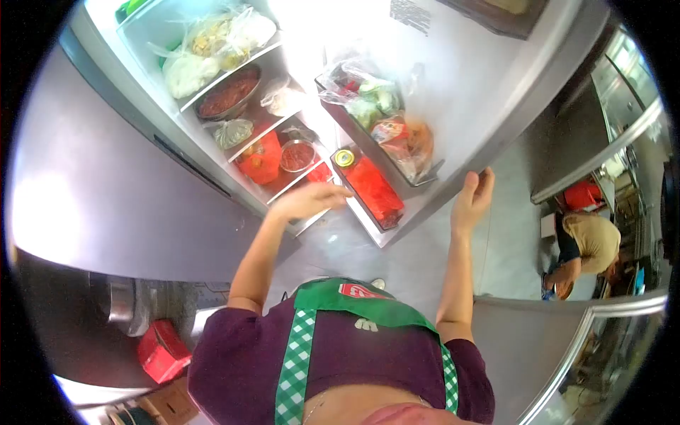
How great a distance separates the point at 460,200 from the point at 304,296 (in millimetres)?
273

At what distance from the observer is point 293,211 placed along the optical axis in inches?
14.52

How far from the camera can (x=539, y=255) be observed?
140.6 centimetres

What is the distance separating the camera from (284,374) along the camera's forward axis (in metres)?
0.151

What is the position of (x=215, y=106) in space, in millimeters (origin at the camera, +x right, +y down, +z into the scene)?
(-455, -365, 595)

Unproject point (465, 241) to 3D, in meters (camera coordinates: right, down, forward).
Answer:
(0.210, 0.054, 0.337)

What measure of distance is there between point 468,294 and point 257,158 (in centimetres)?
81.0

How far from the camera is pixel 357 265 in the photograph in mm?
1383

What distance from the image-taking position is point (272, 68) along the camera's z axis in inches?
26.09

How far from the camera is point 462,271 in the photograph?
346 millimetres

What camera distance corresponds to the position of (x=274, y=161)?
826 millimetres

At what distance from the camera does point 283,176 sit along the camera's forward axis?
928 mm

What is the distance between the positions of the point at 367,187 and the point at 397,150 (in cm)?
39.0

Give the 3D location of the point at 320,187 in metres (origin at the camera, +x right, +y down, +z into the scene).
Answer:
(-0.045, -0.041, 0.390)

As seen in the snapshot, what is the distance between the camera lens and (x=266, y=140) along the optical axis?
82.3 cm
